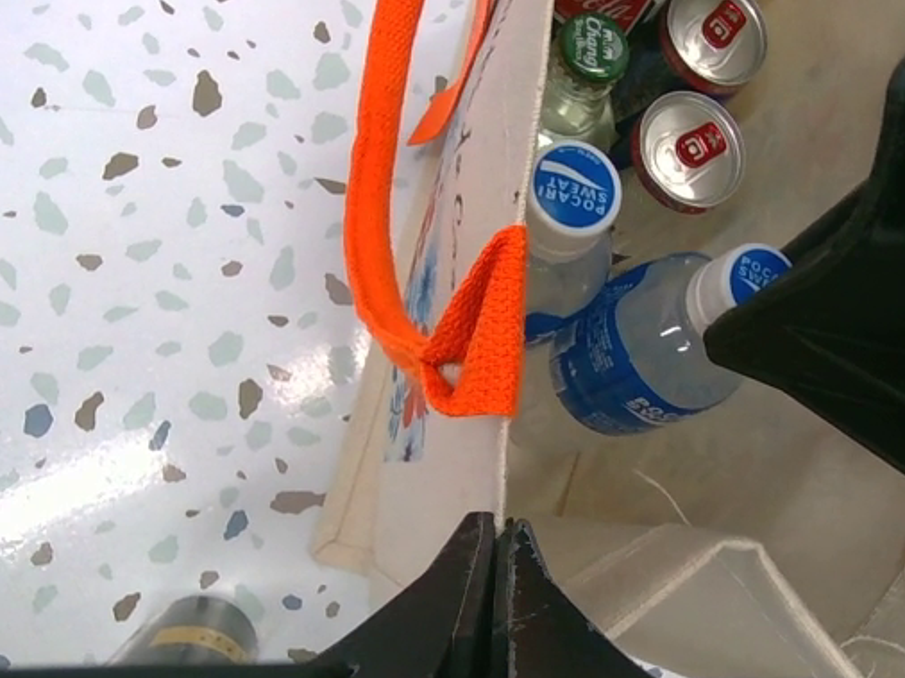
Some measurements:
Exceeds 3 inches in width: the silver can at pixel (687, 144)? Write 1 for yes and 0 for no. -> 0
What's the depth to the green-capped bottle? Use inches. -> 9.9 inches.
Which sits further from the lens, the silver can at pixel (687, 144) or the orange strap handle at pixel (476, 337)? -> The silver can.
